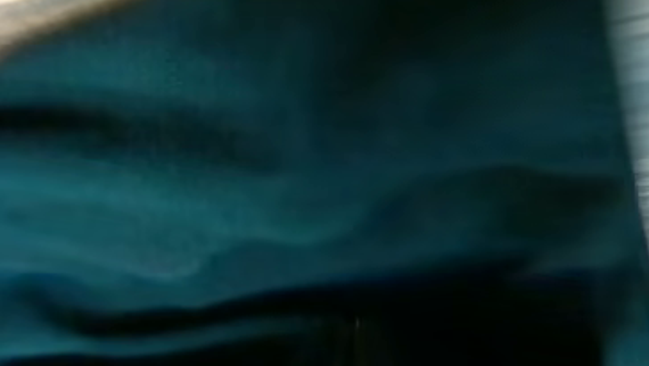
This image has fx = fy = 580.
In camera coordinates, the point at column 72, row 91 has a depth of 14.2 centimeters.
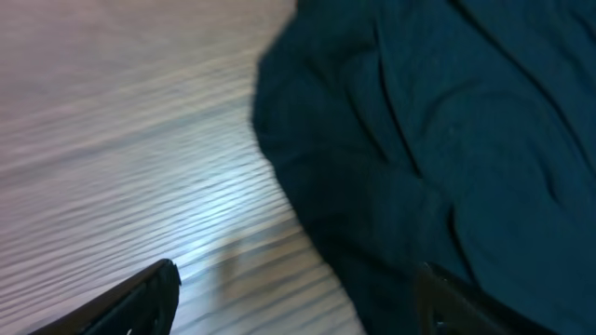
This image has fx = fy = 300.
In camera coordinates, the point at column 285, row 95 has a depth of 20.9 centimeters.
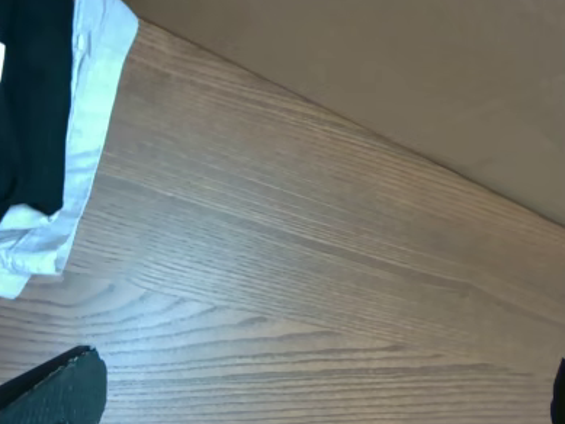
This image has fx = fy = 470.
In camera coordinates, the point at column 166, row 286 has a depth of 44.0 centimeters.
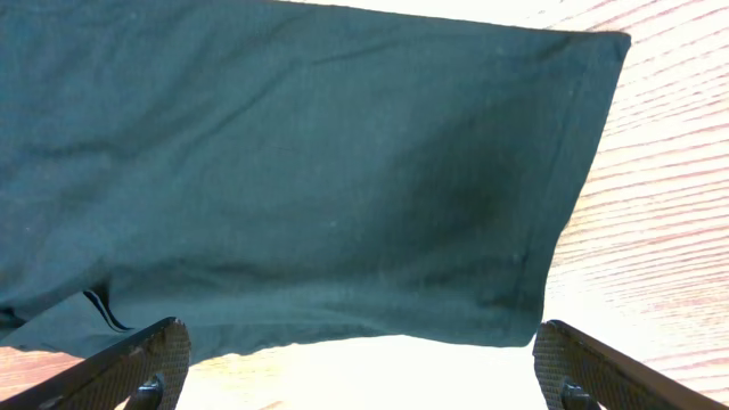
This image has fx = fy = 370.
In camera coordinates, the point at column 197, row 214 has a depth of 33.5 centimeters.
